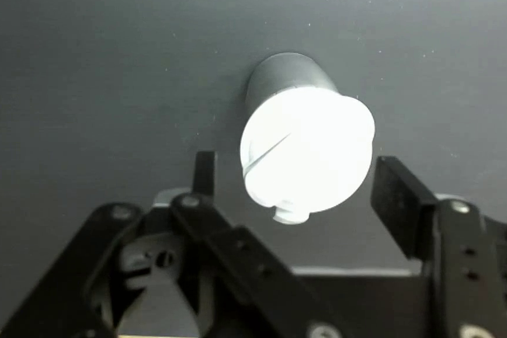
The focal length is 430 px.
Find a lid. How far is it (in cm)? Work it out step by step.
Location: (310, 145)
Edge pixels: (240, 155), (371, 155)
Size in pixels = 371 - 240 = 131 px
Actual size ≈ 9.0 cm
Distance = focal length · actual size / size in pixels = 430 · 9.0 / 131 = 29.5 cm
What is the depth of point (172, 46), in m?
0.516
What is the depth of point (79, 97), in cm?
54.6
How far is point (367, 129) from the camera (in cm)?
28.7
